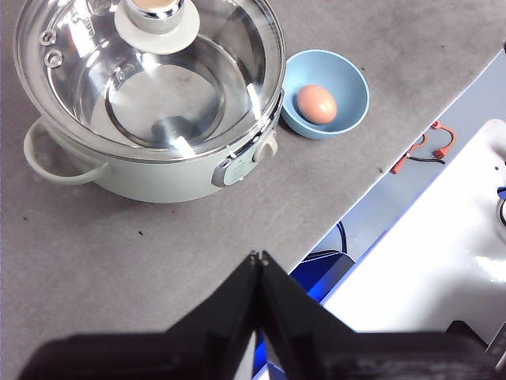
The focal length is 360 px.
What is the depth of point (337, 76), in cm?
47.8
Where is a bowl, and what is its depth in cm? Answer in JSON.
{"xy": [322, 67], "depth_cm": 47.7}
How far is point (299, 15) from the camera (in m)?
0.546
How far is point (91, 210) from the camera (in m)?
0.416
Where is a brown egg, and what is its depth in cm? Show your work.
Position in the image: (317, 104)
Opposite edges: (297, 104), (336, 104)
Size in the image = 336 - 297 = 39 px
True size ≈ 5.1 cm
Depth = focal length * true size / size in the image = 360 * 5.1 / 39 = 47.1 cm
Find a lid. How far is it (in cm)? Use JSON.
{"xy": [141, 79], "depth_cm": 42.7}
